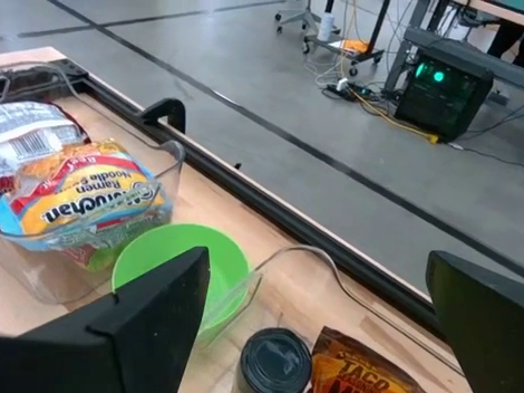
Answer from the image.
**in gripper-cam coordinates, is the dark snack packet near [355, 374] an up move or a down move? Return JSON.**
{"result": "down"}

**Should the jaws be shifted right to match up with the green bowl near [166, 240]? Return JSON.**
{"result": false}

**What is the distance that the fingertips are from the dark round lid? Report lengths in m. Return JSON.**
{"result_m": 0.137}

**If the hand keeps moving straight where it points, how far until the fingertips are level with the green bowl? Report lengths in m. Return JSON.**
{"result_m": 0.231}

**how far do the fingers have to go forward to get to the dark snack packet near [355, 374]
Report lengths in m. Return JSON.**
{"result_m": 0.098}

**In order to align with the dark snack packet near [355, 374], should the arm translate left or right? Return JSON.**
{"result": "right"}

